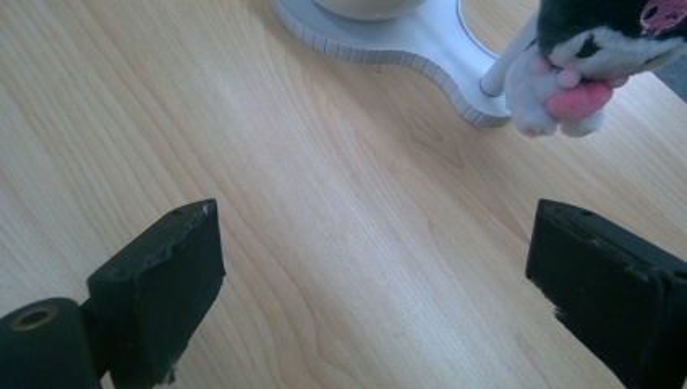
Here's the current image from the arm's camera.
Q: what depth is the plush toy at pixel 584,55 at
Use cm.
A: 16.5 cm.
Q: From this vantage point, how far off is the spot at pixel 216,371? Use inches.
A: 7.9 in.
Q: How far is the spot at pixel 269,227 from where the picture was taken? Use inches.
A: 9.1 in.
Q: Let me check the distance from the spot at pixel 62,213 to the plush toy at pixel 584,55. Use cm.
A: 30.3 cm.
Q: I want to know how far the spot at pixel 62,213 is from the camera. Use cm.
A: 21.7 cm.
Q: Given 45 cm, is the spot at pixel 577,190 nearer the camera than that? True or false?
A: True.
